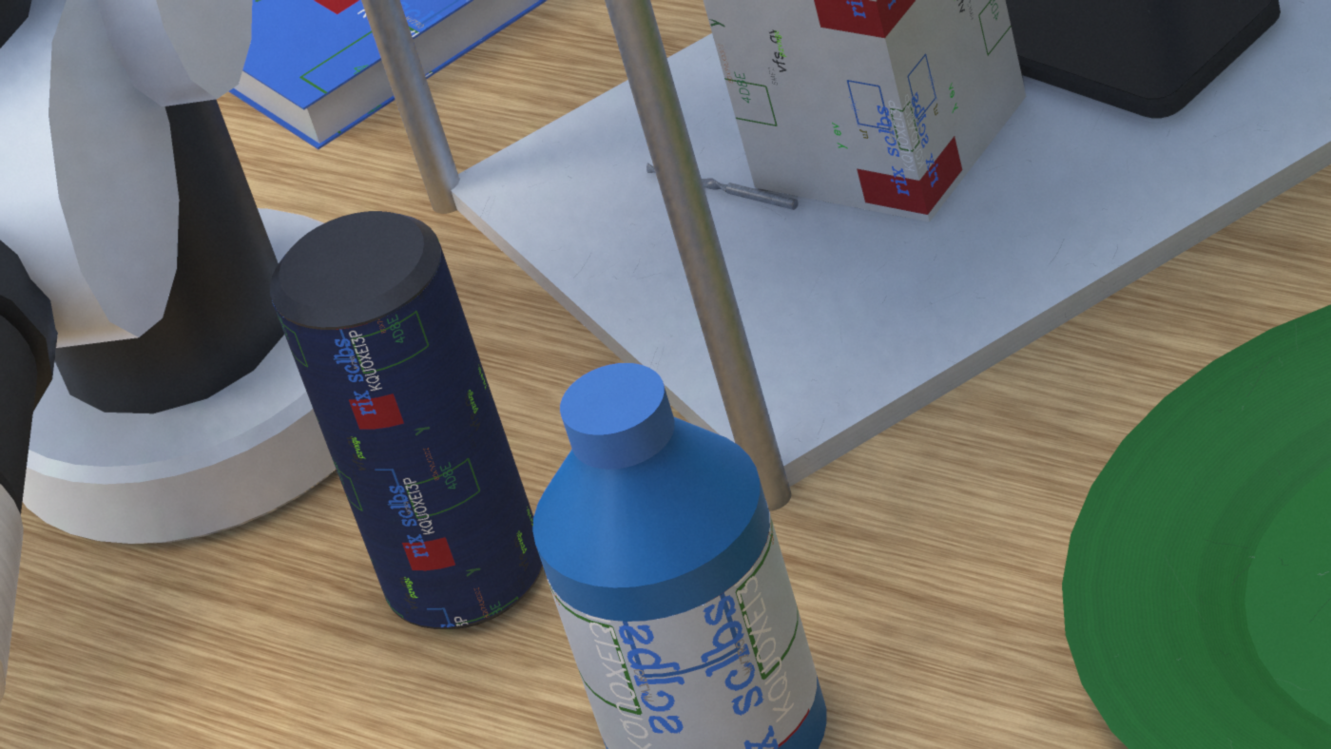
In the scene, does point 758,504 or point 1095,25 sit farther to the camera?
point 1095,25

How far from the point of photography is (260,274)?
4.354 feet

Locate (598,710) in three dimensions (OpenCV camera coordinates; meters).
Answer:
(-0.020, 0.098, 1.174)

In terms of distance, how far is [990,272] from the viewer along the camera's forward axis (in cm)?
132.5

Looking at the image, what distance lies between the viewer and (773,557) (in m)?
1.148

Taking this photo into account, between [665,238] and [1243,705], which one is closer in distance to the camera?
[1243,705]

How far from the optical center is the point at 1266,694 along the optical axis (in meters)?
1.156

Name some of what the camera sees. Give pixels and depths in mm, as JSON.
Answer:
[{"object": "bottle", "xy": [672, 578], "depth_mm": 1120}]

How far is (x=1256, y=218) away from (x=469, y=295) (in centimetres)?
27.3

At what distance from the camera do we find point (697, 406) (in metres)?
1.307

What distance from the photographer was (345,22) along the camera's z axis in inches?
59.35

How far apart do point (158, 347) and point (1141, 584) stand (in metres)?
0.337

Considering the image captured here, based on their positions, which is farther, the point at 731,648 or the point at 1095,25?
the point at 1095,25

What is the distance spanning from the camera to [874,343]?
1.311 m

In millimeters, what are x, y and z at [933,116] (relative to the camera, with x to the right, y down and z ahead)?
(89, -86, 1339)

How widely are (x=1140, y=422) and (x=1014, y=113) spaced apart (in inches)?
7.18

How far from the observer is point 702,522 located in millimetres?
1122

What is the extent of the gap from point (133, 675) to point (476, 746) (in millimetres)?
129
